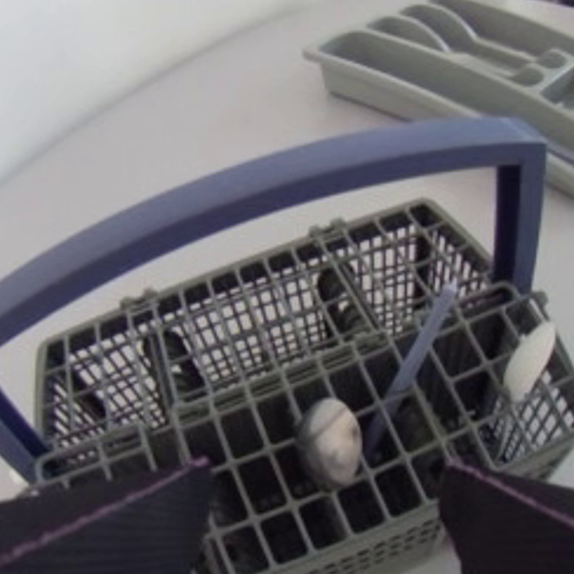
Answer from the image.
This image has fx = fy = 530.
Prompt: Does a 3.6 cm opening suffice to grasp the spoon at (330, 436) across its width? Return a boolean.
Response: true

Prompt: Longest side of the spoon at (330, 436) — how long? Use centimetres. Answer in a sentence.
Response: In real life, the spoon at (330, 436) is about 3.1 cm long.

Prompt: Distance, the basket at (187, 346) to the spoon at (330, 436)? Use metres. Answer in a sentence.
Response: A straight line from the basket at (187, 346) to the spoon at (330, 436) would be 0.098 m long.

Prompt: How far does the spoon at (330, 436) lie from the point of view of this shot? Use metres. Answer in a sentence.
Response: The estimated depth of the spoon at (330, 436) from the camera is 0.177 m.

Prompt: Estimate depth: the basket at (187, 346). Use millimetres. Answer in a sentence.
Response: The distance between the lens and the basket at (187, 346) is 243 mm.

